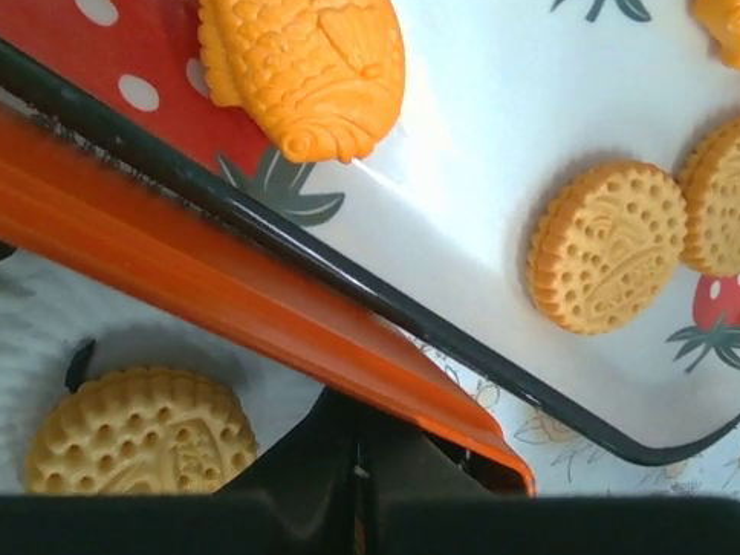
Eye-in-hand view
<question>Is distance camera to the spot at pixel [728, 457] smaller than 100 millimeters?
A: No
B: Yes</question>
<answer>A: No</answer>
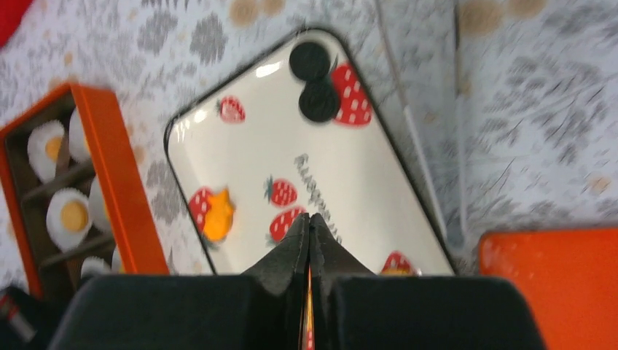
<question>Is distance camera to the spot at pixel [527, 200] smaller than 100 millimeters?
A: No
B: Yes</question>
<answer>A: No</answer>
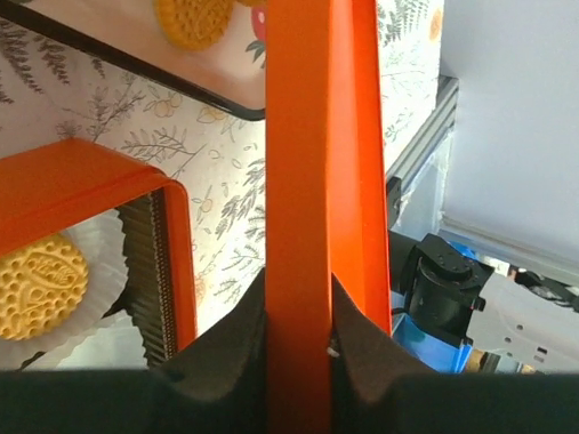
<question>Is distance camera to the spot at pixel [10, 71] smaller than 300 millimeters?
A: Yes
B: No</question>
<answer>A: Yes</answer>
